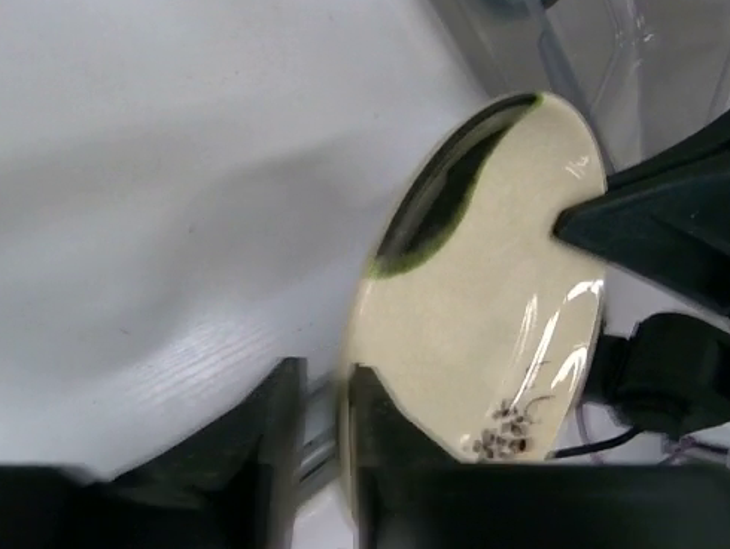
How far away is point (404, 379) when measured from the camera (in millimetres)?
176

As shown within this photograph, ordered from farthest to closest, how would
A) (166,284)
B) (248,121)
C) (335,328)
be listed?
(335,328) → (248,121) → (166,284)

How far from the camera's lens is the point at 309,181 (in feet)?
1.104

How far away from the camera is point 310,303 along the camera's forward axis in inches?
13.45

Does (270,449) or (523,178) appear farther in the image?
(523,178)

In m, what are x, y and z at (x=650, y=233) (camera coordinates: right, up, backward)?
(0.108, 0.015, -0.224)

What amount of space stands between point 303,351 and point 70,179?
0.154 meters

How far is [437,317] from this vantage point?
0.605ft

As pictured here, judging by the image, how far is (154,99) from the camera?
0.892ft

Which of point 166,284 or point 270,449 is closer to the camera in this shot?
point 270,449

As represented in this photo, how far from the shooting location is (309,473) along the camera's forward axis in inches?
13.80

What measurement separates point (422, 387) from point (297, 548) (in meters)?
0.205

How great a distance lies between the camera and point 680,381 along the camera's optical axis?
41.6 cm

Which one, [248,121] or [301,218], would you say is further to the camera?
[301,218]

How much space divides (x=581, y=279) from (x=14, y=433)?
24.4 cm

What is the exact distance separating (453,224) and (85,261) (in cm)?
16.7

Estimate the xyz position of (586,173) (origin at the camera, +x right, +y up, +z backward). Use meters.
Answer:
(0.080, 0.036, -0.215)

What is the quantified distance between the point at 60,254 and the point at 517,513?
0.839 ft

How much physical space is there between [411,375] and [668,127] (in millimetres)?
620

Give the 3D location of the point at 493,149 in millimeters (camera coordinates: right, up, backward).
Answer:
(39, 37, -179)

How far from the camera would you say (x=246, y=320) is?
1.023ft

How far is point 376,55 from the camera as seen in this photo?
0.368m

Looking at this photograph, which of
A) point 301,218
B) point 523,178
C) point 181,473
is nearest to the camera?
point 181,473
